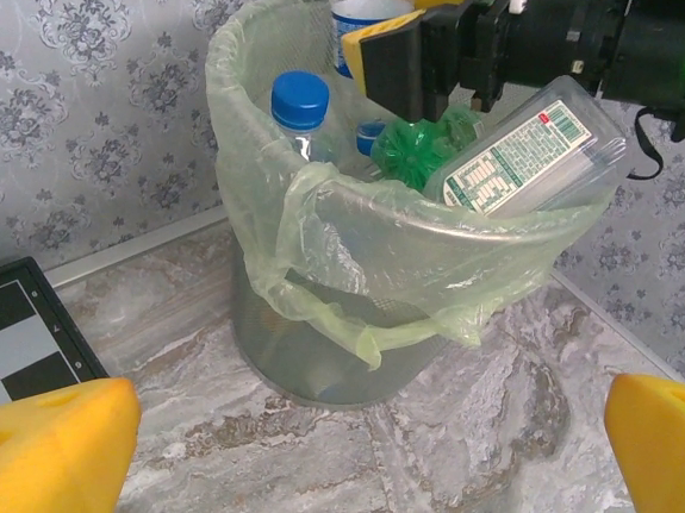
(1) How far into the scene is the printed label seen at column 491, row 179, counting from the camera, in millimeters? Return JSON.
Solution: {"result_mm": 242}
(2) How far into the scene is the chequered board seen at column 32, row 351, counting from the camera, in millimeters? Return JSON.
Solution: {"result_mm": 358}
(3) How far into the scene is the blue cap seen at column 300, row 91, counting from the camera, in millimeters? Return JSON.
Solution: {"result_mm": 260}
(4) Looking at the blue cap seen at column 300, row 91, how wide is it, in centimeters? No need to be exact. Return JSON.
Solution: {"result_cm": 3}
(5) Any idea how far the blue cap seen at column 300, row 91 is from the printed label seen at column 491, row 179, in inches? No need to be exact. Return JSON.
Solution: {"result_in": 5}
